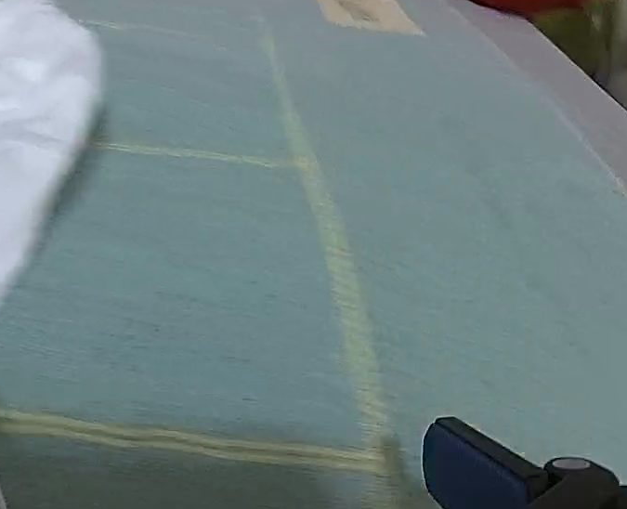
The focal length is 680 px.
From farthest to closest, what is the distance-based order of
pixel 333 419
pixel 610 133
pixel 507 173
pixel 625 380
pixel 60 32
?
1. pixel 610 133
2. pixel 507 173
3. pixel 60 32
4. pixel 625 380
5. pixel 333 419

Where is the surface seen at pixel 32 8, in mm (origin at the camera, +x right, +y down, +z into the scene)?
(-125, -113, 281)

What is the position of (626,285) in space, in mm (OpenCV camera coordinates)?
(145, 14, 295)

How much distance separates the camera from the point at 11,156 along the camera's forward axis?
21.8 centimetres

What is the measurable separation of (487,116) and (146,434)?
1.010ft

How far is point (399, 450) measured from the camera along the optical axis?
192 mm

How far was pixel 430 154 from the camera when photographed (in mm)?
346

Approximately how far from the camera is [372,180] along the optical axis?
310 millimetres

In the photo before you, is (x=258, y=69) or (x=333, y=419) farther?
(x=258, y=69)

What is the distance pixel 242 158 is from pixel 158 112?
5.3 centimetres

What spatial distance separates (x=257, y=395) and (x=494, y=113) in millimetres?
289

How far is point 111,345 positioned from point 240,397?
0.133 ft

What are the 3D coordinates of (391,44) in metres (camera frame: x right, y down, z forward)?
(0.058, -0.147, 0.472)

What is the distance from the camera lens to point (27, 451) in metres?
0.158

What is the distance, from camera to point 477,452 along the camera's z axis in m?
0.110

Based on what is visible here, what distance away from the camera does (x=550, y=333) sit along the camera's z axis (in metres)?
0.252

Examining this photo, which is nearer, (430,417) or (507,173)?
(430,417)

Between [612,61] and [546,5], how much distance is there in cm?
153.2

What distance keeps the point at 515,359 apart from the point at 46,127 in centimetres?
18.8

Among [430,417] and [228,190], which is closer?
[430,417]

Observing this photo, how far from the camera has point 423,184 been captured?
0.321 metres

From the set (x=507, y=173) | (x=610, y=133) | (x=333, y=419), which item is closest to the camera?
(x=333, y=419)

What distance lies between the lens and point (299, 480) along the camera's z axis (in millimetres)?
175
